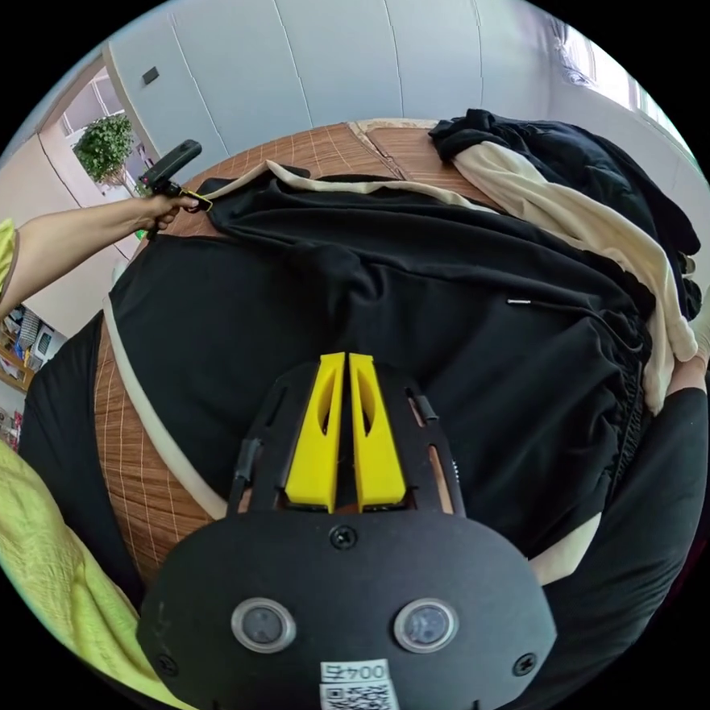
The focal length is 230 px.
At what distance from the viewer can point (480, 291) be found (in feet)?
0.636

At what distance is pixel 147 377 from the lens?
0.209m

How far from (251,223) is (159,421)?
1.001 ft

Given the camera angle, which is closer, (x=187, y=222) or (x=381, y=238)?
(x=381, y=238)

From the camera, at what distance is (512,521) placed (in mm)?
110

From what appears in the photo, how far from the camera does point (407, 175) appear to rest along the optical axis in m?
0.338

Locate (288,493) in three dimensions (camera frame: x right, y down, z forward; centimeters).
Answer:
(-2.0, 4.1, 5.8)

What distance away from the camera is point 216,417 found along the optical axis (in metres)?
0.178

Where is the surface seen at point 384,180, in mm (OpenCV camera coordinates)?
(50, -286, 306)

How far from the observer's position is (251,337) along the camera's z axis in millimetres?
207

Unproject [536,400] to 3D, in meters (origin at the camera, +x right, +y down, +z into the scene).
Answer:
(0.143, 0.034, 0.142)

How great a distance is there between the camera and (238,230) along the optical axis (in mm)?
297

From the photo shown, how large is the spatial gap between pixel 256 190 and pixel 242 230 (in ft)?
0.557

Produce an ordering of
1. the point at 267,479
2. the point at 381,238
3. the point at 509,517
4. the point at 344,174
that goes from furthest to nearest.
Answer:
the point at 344,174, the point at 381,238, the point at 509,517, the point at 267,479

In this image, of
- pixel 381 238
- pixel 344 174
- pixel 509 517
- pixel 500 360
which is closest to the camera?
pixel 509 517

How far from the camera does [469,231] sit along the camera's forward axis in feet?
0.700

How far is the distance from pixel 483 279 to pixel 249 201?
0.422 m

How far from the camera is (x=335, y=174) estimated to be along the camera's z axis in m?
0.375

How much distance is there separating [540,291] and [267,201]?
40.9 centimetres

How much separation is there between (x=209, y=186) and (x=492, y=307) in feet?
2.441

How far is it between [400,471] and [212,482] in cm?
18.2

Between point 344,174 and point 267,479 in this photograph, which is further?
point 344,174
